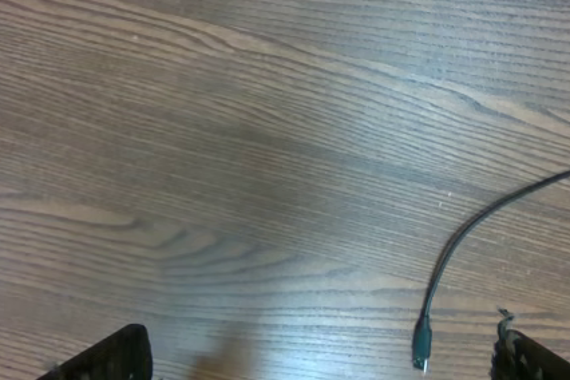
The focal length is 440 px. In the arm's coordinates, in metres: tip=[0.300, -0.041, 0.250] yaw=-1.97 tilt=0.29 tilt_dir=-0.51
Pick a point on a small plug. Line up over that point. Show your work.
Small plug: pixel (422, 341)
Where the gripper would land: (314, 184)
Error right in the picture: about 0.095 m
Error up in the picture: about -0.138 m
Picture right, in the arm's axes = (cos(yaw), sin(yaw)) = (cos(-1.97), sin(-1.97)) = (-0.389, -0.921)
Picture up, in the arm's axes = (-sin(yaw), cos(yaw)) = (0.921, -0.389)
Move = error right * picture right + error up * picture up = 0.095 * (-0.389, -0.921) + (-0.138) * (0.921, -0.389) = (-0.164, -0.034) m
New position = tip + move = (0.300, -0.041) + (-0.164, -0.034) = (0.136, -0.075) m
Length of the move = sqrt((-0.164)^2 + (-0.034)^2) = 0.167 m
Already lined up (within 0.02 m)? 0.167 >= 0.02, so no
